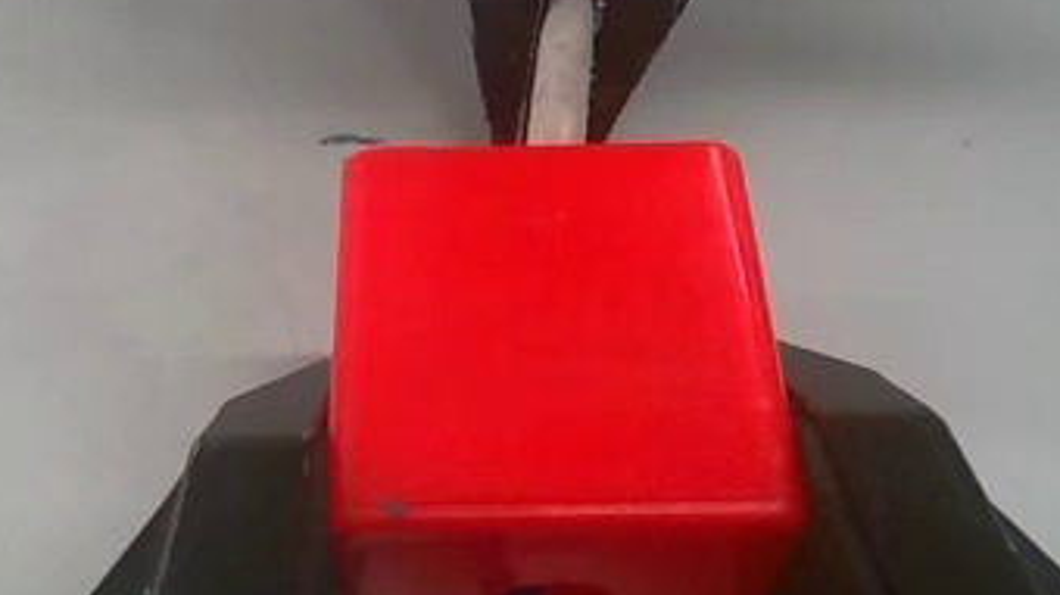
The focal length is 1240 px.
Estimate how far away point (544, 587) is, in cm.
7.9
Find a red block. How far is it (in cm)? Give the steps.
Location: (562, 425)
Edge pixels: (332, 406), (787, 406)
Apparent size = 787 - 332 = 455 px
Physical size: about 2.8 cm
Depth = focal length * physical size / apparent size = 1240 * 2.8 / 455 = 7.6 cm
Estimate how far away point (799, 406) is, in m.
0.079
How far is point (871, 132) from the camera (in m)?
0.126
